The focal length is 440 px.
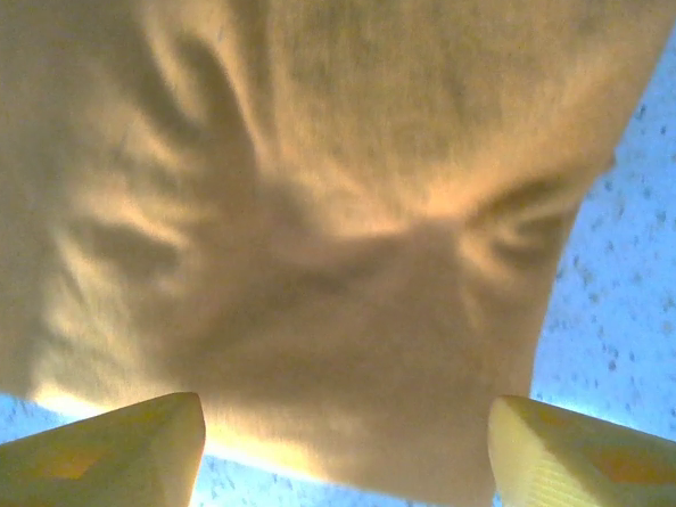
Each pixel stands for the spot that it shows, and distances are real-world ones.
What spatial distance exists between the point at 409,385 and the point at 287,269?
0.055m

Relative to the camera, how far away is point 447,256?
13.2 centimetres

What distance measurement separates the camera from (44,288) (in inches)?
6.05

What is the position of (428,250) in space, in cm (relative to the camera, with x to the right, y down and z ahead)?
(2.7, -0.1, 13.2)

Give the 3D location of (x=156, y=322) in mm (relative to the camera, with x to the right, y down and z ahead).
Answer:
(-60, 23, 146)

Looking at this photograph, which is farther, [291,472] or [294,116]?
[291,472]

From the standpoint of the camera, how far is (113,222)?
13.7 cm

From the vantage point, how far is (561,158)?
115mm

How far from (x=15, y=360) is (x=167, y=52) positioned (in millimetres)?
131

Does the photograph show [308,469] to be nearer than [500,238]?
No

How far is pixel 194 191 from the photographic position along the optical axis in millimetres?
130

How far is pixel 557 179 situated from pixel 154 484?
0.116 m

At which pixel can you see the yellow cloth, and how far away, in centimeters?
(314, 211), 13.1 centimeters

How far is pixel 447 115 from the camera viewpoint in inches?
4.33

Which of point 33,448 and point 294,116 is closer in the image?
point 33,448

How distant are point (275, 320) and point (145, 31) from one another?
0.091 meters

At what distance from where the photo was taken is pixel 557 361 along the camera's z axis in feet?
0.496

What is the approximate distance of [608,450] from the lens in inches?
2.70
